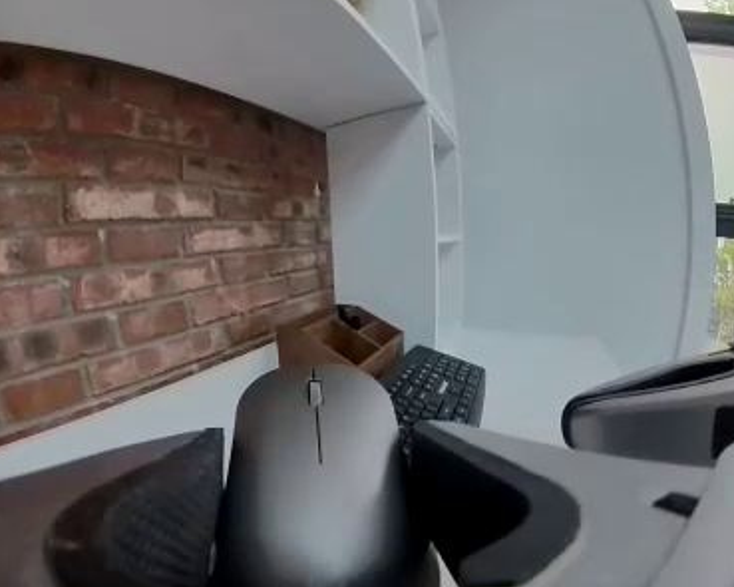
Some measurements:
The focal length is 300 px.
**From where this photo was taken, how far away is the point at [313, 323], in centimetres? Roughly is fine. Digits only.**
52

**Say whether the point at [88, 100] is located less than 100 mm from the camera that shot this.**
no

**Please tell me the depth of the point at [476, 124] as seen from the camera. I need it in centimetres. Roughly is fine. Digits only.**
73

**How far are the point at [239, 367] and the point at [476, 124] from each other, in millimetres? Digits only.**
803

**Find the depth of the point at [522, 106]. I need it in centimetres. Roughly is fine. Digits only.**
67

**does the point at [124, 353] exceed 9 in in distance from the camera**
yes

